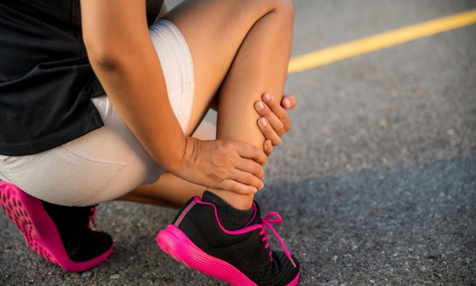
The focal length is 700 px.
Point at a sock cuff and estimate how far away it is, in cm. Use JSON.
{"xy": [228, 212], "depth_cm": 111.2}
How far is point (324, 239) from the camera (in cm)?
133.5
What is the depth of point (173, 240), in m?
1.072
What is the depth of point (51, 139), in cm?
102.2
